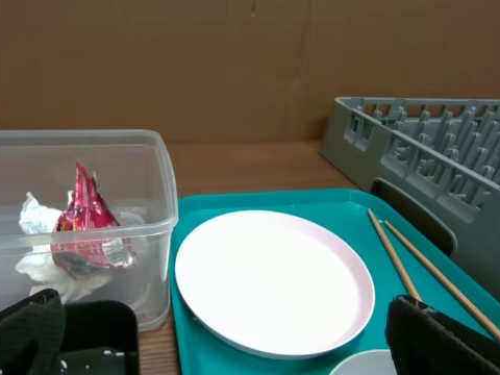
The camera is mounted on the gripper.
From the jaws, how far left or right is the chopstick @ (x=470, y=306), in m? right by 0.234
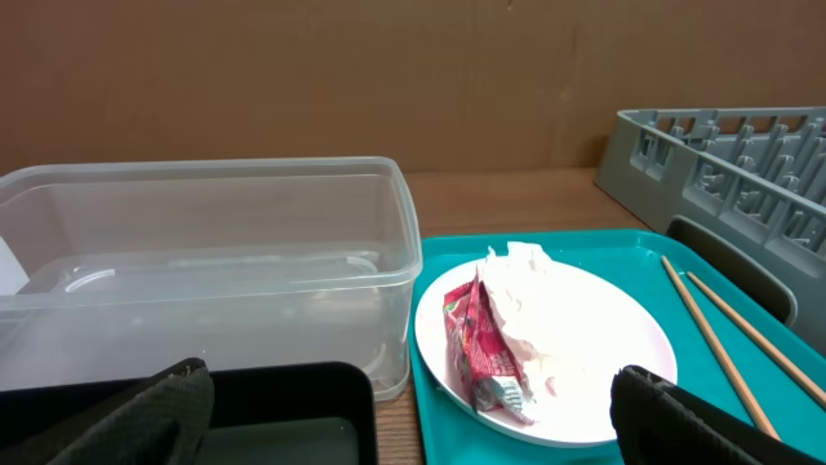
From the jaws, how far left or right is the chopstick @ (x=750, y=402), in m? right by 0.226
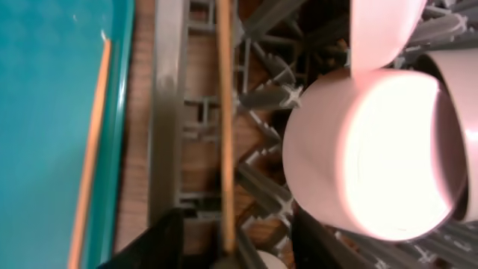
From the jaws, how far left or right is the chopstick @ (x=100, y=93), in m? left by 0.094
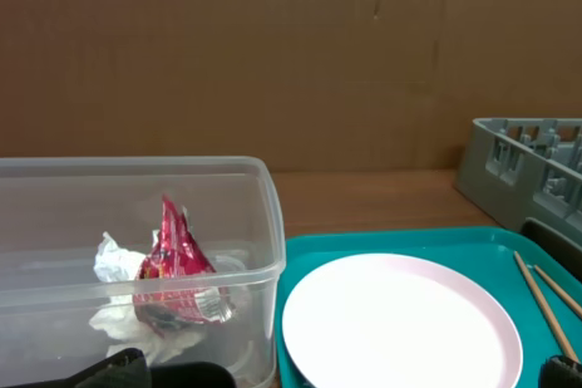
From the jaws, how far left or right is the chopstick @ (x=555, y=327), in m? right by 0.184
